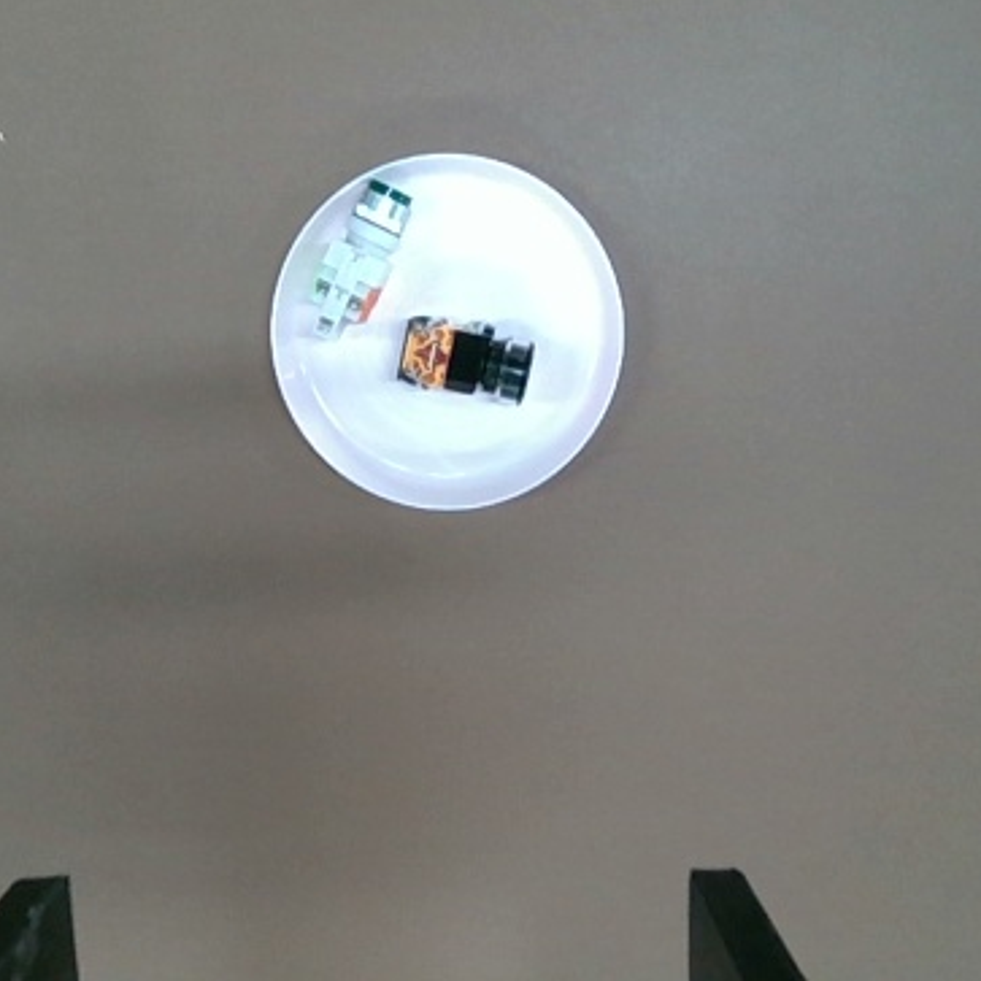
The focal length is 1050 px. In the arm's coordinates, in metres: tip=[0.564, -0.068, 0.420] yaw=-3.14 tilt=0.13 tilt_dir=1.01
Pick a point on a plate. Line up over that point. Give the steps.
Plate: at (471, 468)
Where the gripper would land: (477, 447)
Offset right in the image ≈ -0.003 m
Offset up in the image ≈ -0.011 m
Image right, in the arm's axes = (cos(yaw), sin(yaw)) = (cos(-3.14), sin(-3.14)) = (-1.000, -0.002)
Image up, in the arm's axes = (-sin(yaw), cos(yaw)) = (0.002, -1.000)
Move = offset right × image right + offset up × image up = -0.003 × (-1.000, -0.002) + (-0.011) × (0.002, -1.000) = (0.003, 0.011) m
Target = tip + move = (0.564, -0.068) + (0.003, 0.011) = (0.567, -0.057) m
Distance to move = √(0.003² + 0.011²) = 0.011 m
Lined up before moving (within 0.02 m)? 0.011 < 0.02, so yes
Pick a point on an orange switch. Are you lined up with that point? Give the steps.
Orange switch: at (468, 358)
Where the gripper would land: (477, 447)
Offset right in the image ≈ -0.003 m
Offset up in the image ≈ 0.051 m
Image right, in the arm's axes = (cos(yaw), sin(yaw)) = (cos(-3.14), sin(-3.14)) = (-1.000, -0.002)
Image up, in the arm's axes = (-sin(yaw), cos(yaw)) = (0.002, -1.000)
Move = offset right × image right + offset up × image up = -0.003 × (-1.000, -0.002) + 0.051 × (0.002, -1.000) = (0.003, -0.051) m
Target = tip + move = (0.564, -0.068) + (0.003, -0.051) = (0.567, -0.119) m
Distance to move = √(0.003² + (-0.051)²) = 0.051 m
Lined up (within 0.02 m)? 0.051 ≥ 0.02, so no
